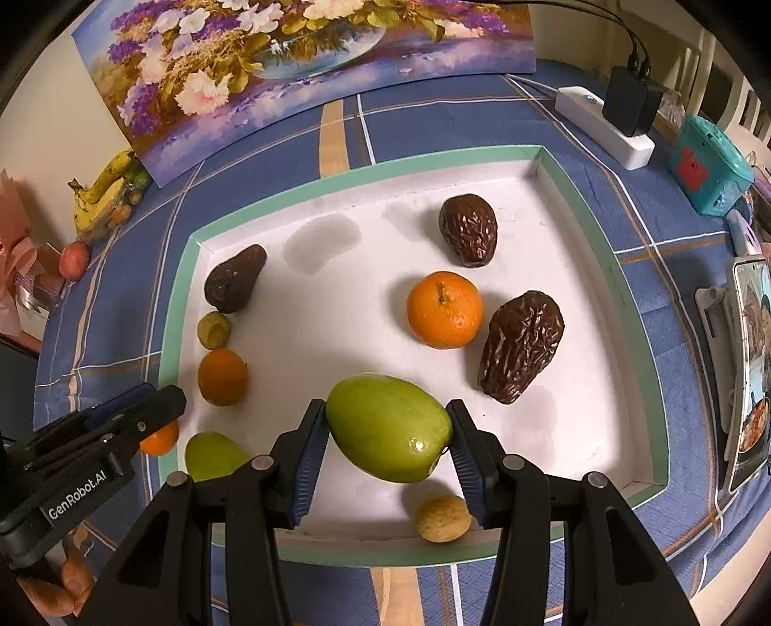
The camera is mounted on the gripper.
**Question:** If a level laser beam moves upward across the image from its bottom, which of the green mango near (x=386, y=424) or the small yellow fruit near (x=443, y=518) does it cross first?
**Answer:** The small yellow fruit.

**Question:** Suppose a haze effect is added that grows stronger toward the bottom of the picture; which of the small yellow fruit near (x=443, y=518) or the orange near (x=445, y=309) looks hazier?
**Answer:** The small yellow fruit.

